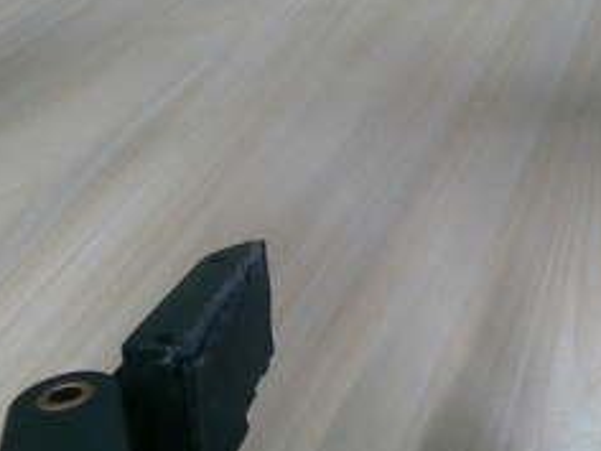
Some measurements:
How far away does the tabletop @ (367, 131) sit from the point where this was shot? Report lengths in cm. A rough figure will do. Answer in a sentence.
The distance from the camera to the tabletop @ (367, 131) is 19 cm.

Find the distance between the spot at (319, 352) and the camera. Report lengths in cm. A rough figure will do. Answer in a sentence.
The spot at (319, 352) has a depth from the camera of 14 cm.

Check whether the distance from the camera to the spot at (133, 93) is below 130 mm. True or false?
false

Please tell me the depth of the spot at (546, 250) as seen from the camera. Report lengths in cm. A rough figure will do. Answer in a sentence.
The spot at (546, 250) has a depth from the camera of 16 cm.

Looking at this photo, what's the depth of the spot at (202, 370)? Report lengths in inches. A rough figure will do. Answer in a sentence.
The spot at (202, 370) appears at a camera distance of 3 in.

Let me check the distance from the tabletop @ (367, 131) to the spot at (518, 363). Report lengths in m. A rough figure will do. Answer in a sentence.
In the real scene, the tabletop @ (367, 131) and the spot at (518, 363) are separated by 0.09 m, point to point.

